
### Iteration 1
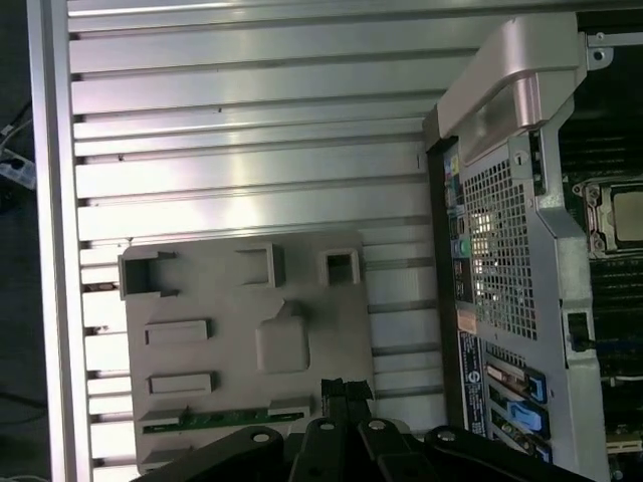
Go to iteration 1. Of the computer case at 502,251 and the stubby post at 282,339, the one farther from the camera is the computer case.

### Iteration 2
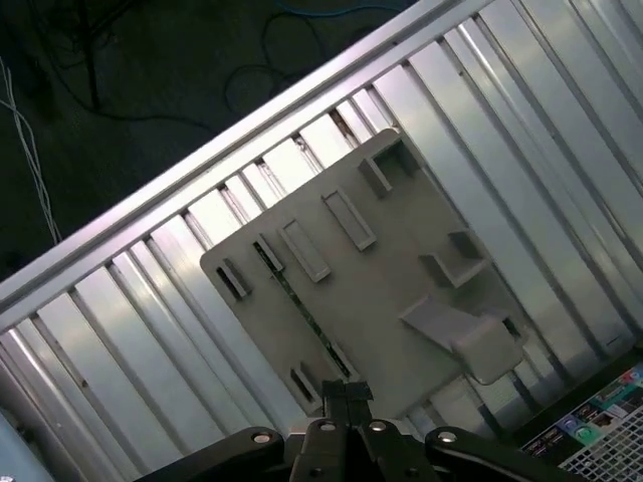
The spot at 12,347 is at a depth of 0.342 metres.
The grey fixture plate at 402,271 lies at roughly 0.348 metres from the camera.

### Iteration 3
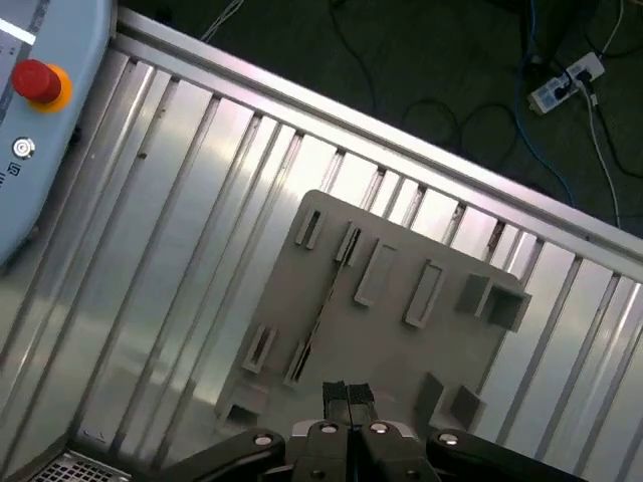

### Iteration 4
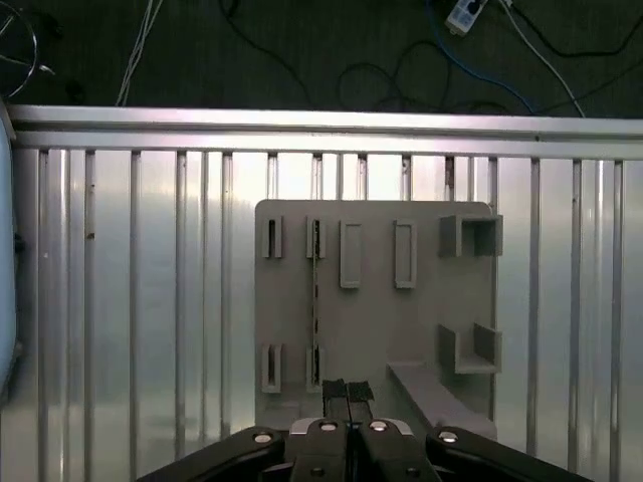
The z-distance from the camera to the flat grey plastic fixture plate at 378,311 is 0.346 metres.
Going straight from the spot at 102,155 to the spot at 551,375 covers 0.449 metres.
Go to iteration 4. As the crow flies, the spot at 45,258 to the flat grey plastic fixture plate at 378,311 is 0.295 metres.

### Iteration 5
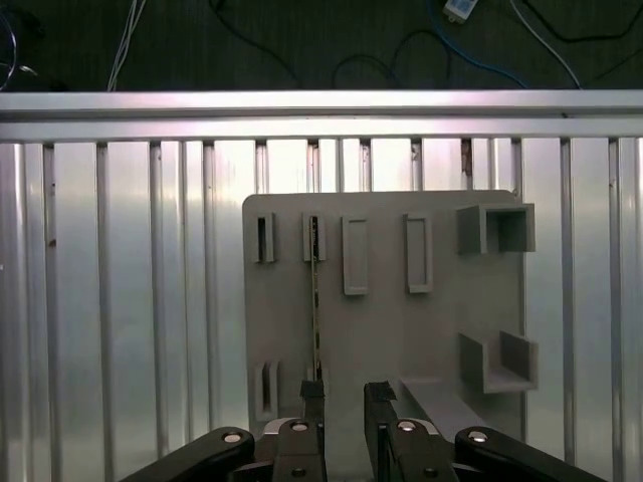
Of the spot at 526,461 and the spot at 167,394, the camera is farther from the spot at 167,394.
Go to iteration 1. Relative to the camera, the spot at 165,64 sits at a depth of 0.370 metres.

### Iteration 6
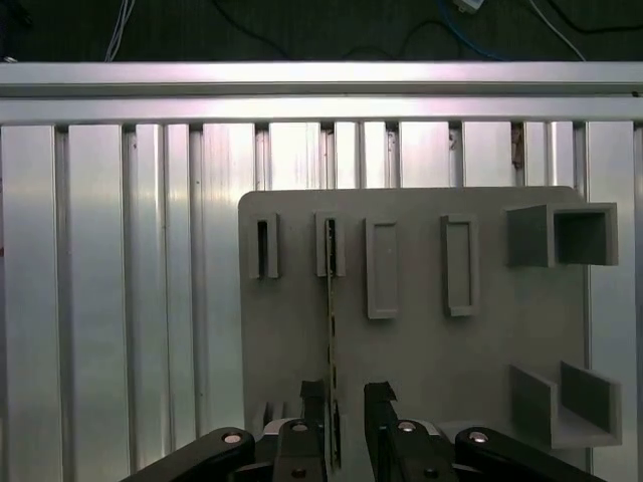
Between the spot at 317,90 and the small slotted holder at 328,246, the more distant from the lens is the spot at 317,90.
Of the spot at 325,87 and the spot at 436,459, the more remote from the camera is the spot at 325,87.
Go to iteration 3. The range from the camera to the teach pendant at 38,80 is 0.283 metres.
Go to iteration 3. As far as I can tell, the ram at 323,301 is 0.344 metres from the camera.
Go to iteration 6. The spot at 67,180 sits 0.239 metres from the camera.
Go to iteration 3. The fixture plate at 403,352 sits 0.347 metres from the camera.
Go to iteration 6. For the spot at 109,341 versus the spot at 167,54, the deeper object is the spot at 167,54.
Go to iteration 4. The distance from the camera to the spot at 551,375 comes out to 0.360 metres.
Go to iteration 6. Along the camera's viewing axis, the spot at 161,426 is 0.238 metres out.
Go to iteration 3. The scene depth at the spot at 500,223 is 0.362 metres.
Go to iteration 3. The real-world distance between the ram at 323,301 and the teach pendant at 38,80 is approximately 0.272 metres.
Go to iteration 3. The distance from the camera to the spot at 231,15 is 1.161 metres.
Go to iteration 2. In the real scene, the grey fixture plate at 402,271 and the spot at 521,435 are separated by 0.176 metres, point to point.
